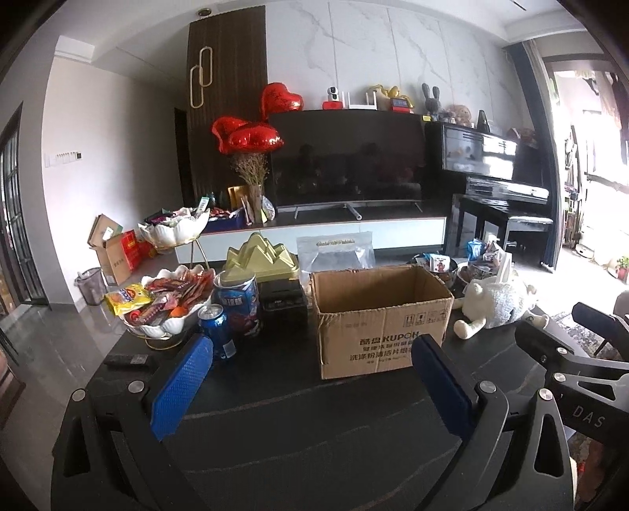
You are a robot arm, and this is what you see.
Please report the distance between the lens and the black case at pixel column 283, row 305. Answer in millimeters. Digits only.

531

How far off is the dark table at pixel column 299, row 425 from whoever took this picture (millimeters)? Digits only.

323

How much farther than the blue can at pixel column 218, row 332 is the gold mountain-shaped box at pixel column 260, row 260 from the camera (millimeters)? Digits only.

169

For this image, determine the depth of the remote at pixel column 127, row 360. Answer in millimeters. Digits only.

419

In this image, which is closer: the white plush sheep tissue holder at pixel column 495, row 301 or point column 298, row 235?

white plush sheep tissue holder at pixel column 495, row 301

